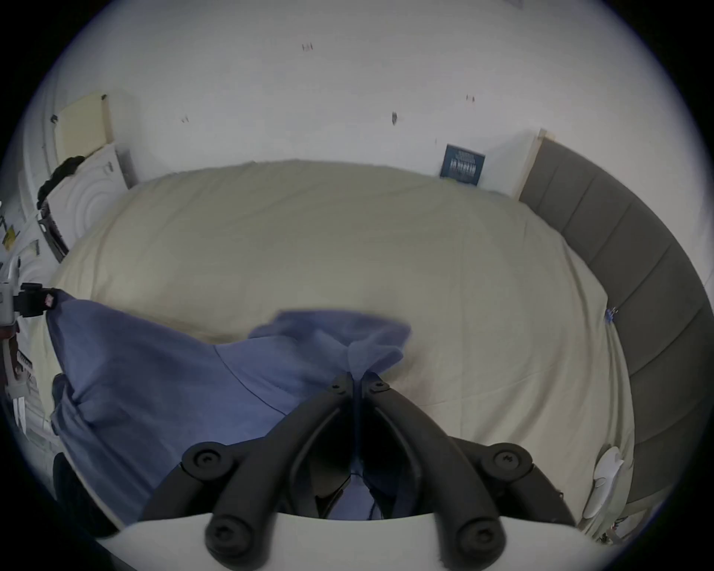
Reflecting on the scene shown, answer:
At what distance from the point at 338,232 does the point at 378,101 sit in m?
0.62

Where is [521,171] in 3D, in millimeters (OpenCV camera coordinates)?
(720, -503, 649)

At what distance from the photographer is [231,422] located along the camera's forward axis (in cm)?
16.7

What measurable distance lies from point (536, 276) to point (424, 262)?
0.26 meters

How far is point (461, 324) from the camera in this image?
0.868 ft

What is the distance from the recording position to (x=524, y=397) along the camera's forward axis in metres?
0.19

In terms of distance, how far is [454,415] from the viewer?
19.0 centimetres

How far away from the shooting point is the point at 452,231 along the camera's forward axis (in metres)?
0.41

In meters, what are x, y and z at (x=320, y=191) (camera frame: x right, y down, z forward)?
(-0.092, -0.239, 0.494)

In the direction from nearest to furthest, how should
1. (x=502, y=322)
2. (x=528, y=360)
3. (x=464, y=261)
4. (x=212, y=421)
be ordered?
1. (x=212, y=421)
2. (x=528, y=360)
3. (x=502, y=322)
4. (x=464, y=261)

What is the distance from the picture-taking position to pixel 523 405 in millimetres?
187

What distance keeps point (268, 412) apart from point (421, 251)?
1.083 feet

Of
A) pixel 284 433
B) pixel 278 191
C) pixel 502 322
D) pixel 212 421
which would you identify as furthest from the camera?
pixel 278 191

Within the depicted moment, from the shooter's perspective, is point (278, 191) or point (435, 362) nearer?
point (435, 362)

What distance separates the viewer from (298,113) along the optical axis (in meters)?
0.62

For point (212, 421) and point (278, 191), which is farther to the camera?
point (278, 191)

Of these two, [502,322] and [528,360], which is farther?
[502,322]

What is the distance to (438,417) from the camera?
0.621 ft

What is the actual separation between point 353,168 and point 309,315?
58.1 centimetres

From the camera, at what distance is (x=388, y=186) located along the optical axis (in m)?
0.54

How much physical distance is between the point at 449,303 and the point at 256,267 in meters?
0.30

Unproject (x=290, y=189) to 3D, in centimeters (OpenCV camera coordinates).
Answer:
(-17.5, -25.2, 49.8)

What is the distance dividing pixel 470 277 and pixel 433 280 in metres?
0.07
